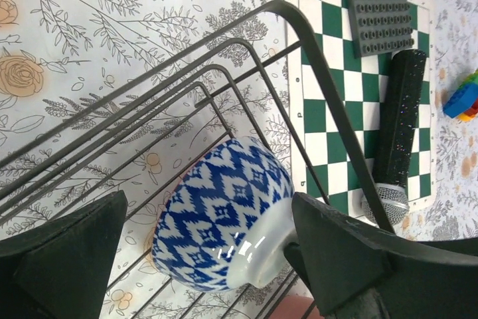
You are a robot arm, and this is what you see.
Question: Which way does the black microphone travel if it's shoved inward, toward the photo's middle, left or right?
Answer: left

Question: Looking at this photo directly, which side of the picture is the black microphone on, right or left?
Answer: right

